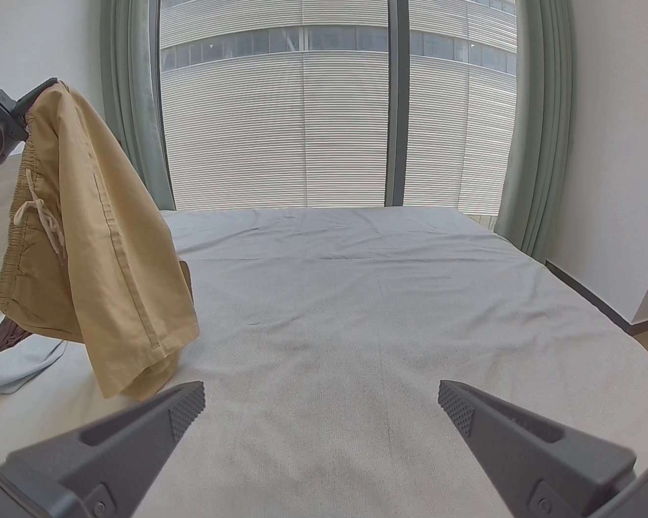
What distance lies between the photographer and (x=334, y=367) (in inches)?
15.60

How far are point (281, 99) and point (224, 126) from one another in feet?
1.235

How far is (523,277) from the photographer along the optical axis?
649 mm

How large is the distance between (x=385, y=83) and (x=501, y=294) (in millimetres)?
1311

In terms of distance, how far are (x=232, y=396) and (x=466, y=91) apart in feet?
5.641

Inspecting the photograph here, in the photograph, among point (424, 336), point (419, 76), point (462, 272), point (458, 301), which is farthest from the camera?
point (419, 76)

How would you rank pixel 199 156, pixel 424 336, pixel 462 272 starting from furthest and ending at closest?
pixel 199 156 > pixel 462 272 > pixel 424 336

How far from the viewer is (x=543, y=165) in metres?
1.154

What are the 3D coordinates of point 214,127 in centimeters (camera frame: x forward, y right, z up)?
(134.2, -65.5, 79.1)

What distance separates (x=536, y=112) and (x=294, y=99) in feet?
4.634

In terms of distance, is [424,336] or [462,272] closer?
[424,336]

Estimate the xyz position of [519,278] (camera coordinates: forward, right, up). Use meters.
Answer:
(0.644, 0.589, -0.059)

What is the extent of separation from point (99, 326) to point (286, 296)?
39.7cm

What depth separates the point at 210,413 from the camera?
12.38 inches

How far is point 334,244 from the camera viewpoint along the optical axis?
0.879 metres

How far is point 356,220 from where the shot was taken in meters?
1.140

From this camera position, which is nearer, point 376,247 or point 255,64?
point 376,247

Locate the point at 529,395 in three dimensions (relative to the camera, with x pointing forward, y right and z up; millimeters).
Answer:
(304, 328, -217)

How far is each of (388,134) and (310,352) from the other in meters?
1.361

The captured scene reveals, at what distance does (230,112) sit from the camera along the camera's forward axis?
1.314 m

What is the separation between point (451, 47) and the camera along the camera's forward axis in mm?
1075

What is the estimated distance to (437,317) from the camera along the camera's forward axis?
0.504 metres

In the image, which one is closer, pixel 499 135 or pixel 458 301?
pixel 458 301
